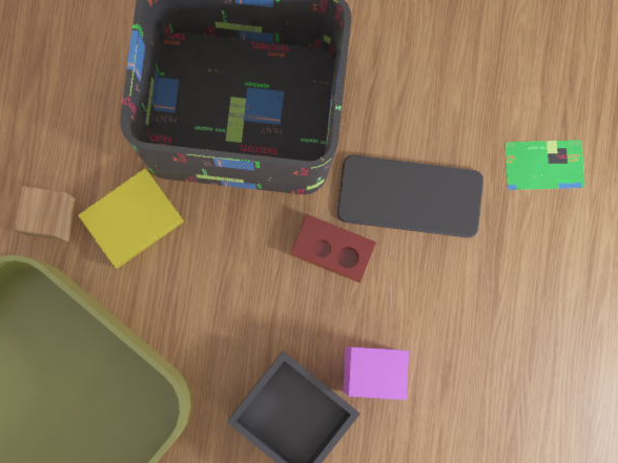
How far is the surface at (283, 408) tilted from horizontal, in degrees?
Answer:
0°
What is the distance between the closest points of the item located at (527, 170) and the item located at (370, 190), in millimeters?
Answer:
28 mm
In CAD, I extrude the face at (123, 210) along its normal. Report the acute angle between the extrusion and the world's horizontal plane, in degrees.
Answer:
90°
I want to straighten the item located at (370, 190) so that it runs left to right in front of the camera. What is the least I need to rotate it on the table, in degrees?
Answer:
7°
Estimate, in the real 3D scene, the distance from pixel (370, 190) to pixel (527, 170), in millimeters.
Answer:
177 mm
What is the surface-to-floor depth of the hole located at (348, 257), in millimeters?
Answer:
11 mm
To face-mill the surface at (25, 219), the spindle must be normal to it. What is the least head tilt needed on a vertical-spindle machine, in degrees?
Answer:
0°
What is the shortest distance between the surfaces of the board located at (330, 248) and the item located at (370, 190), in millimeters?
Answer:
9 mm
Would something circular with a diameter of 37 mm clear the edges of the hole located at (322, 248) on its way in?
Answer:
no
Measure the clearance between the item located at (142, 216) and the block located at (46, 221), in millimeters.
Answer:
8 mm
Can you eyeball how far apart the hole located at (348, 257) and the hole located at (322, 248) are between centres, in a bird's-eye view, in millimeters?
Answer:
29 mm
